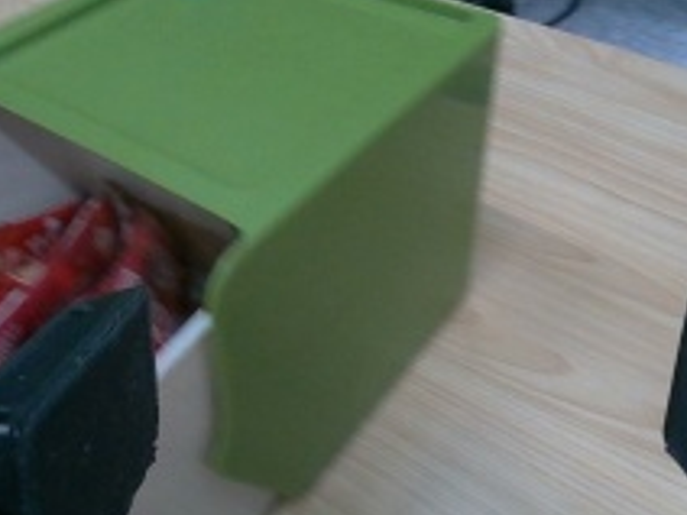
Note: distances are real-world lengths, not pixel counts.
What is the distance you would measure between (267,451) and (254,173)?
82 millimetres

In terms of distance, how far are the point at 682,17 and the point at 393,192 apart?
1.779 meters

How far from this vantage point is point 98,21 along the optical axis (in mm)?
243

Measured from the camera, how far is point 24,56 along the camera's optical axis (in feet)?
0.744

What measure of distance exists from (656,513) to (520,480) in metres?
0.047

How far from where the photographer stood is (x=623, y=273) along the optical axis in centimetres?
31.9

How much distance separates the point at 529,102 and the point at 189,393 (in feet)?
1.049

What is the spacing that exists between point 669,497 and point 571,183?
0.174 m

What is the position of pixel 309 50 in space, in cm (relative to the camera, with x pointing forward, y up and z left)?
(22.4, 6.4, 1.1)

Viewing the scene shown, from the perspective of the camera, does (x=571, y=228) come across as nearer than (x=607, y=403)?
No

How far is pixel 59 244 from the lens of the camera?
0.221 metres

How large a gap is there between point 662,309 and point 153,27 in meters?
0.233

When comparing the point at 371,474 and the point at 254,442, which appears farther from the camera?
the point at 371,474

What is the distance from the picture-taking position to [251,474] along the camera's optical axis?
0.660ft

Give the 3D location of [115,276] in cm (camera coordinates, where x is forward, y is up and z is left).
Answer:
(21.8, -0.6, 7.1)

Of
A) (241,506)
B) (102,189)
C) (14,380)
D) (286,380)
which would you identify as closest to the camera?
(14,380)

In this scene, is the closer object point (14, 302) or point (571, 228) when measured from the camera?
point (14, 302)

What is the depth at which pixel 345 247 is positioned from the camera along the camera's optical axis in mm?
194

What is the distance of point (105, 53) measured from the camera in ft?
0.744

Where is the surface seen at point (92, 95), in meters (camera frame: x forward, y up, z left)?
(0.209, 0.047, 0.074)

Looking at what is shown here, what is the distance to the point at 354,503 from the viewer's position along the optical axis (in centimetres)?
24.5

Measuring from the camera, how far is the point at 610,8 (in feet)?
5.757

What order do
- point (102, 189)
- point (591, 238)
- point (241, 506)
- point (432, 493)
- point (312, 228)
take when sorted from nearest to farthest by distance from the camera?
point (312, 228)
point (241, 506)
point (432, 493)
point (102, 189)
point (591, 238)
